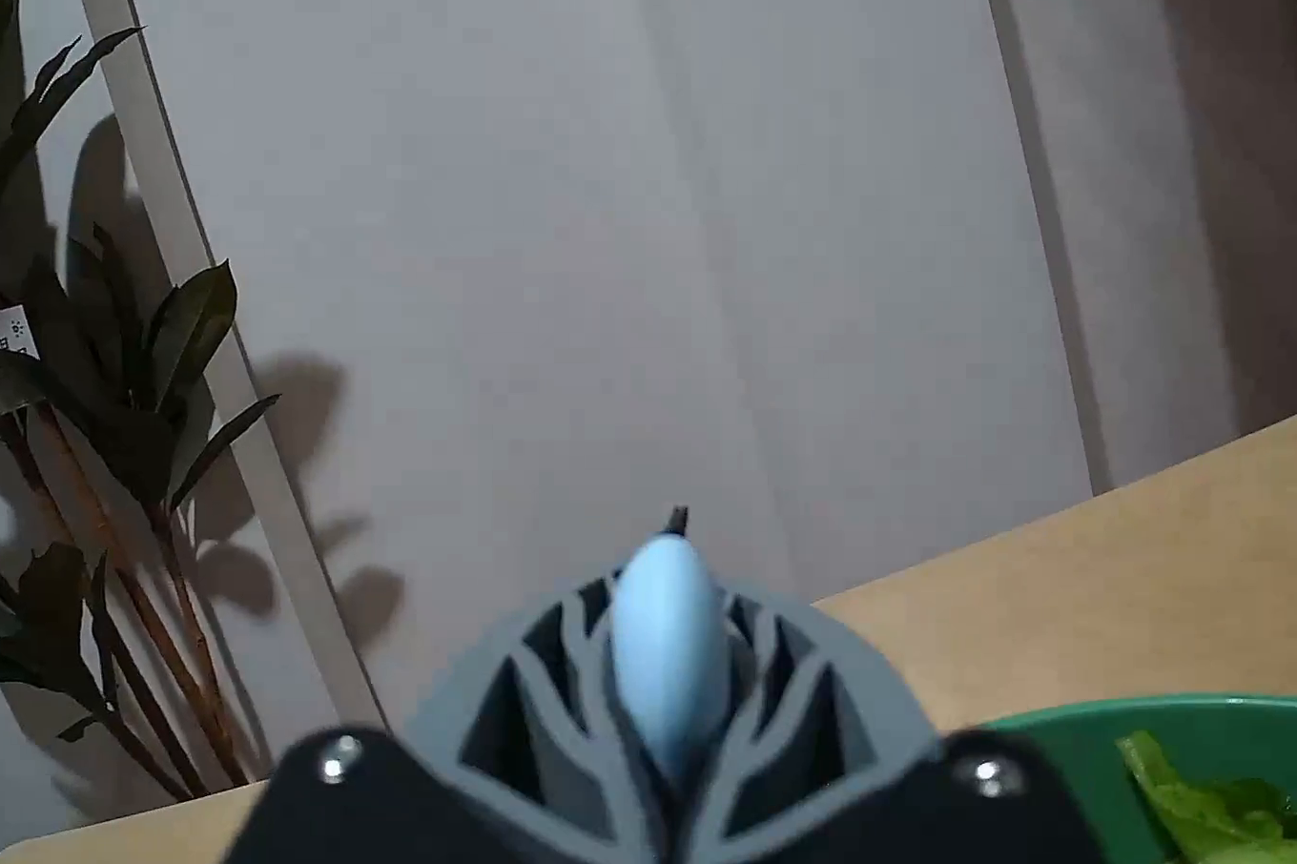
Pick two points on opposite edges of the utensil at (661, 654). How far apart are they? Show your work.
Actual size ≈ 1.3 cm
Edge pixels: (612, 659), (728, 648)
Size in pixels = sqrt((728 - 612)^2 + (659 - 648)^2) = 117 px
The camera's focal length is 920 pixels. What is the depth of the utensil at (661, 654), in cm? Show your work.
Depth = focal length * actual size / size in pixels = 920 * 1.3 / 117 = 10.2 cm
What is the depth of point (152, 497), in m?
1.216
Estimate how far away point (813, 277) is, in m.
1.451
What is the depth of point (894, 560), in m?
1.550
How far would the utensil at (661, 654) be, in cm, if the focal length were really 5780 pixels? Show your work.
Depth = focal length * actual size / size in pixels = 5780 * 1.3 / 117 = 64.2 cm
